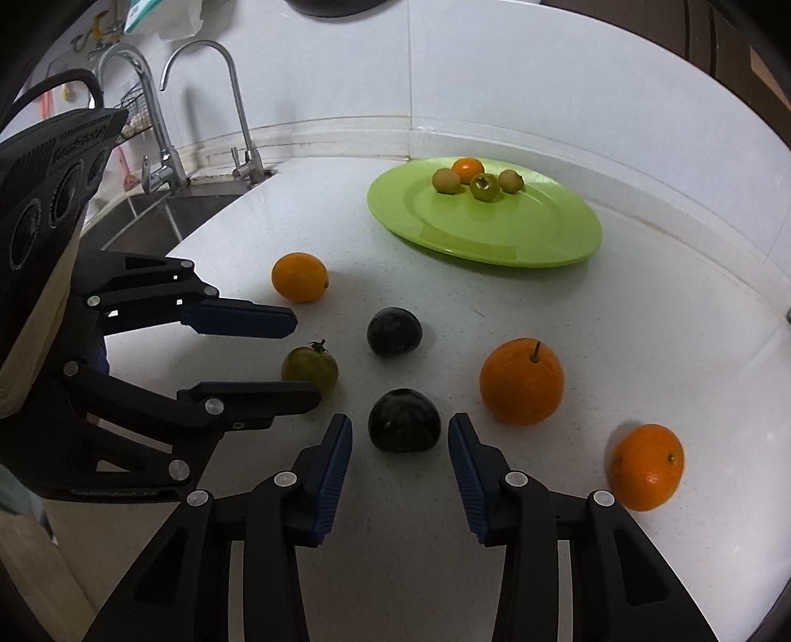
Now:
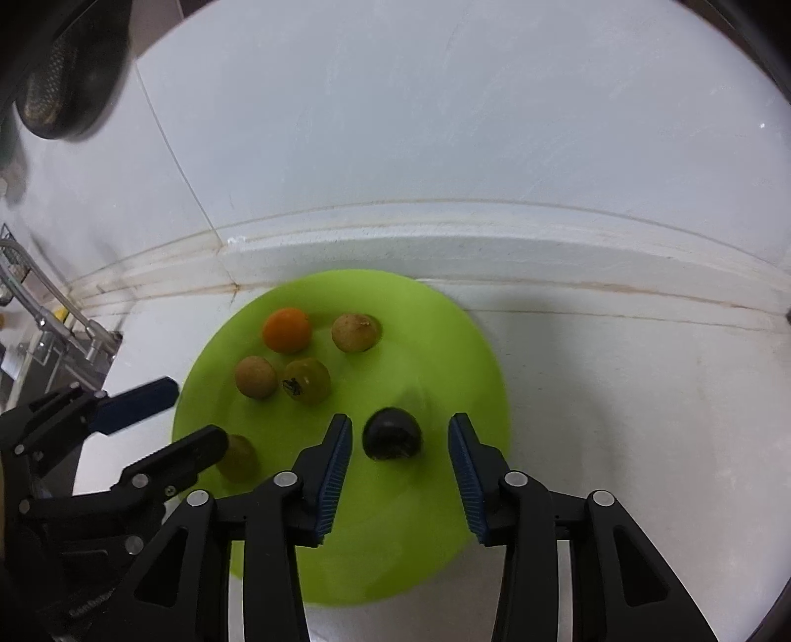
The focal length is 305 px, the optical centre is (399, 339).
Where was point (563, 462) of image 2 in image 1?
[627, 267]
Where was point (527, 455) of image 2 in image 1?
[606, 256]
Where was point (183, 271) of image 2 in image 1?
[367, 137]
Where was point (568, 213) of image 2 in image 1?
[627, 169]
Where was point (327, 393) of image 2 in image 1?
[494, 196]
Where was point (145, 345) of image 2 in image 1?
[312, 173]
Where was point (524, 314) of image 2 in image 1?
[599, 214]
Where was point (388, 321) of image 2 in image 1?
[527, 186]
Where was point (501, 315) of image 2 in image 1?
hidden
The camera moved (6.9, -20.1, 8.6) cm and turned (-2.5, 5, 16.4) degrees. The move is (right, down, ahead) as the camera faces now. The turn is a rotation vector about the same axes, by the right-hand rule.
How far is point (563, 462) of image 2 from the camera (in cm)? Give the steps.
Same point in image 1: (627, 267)
Lens distortion: too large to triangulate
Depth by eye ≈ 14.6 cm
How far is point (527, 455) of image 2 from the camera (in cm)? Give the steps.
Same point in image 1: (606, 256)
Lens distortion: too large to triangulate
Depth by eye ≈ 15.2 cm
